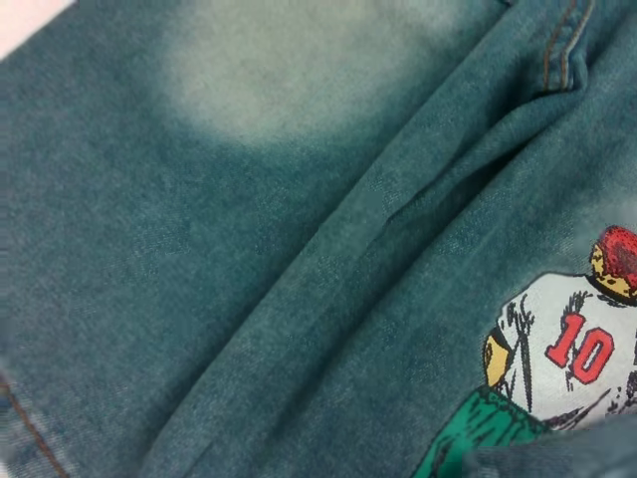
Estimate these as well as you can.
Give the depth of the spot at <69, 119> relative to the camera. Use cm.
From where the picture was taken, the spot at <69, 119> is about 24.7 cm away.
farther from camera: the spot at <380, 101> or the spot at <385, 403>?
Between the spot at <385, 403> and the spot at <380, 101>, the one that lies farther from the camera is the spot at <380, 101>.
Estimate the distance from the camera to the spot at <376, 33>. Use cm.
From the look of it, the spot at <376, 33> is 26.5 cm from the camera.
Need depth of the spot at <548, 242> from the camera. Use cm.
From the look of it, the spot at <548, 242> is 22.4 cm from the camera.
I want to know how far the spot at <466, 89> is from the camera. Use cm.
The distance between the lens and the spot at <466, 89> is 21.8 cm.
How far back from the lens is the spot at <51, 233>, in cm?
Looking through the camera, the spot at <51, 233> is about 22.9 cm away.
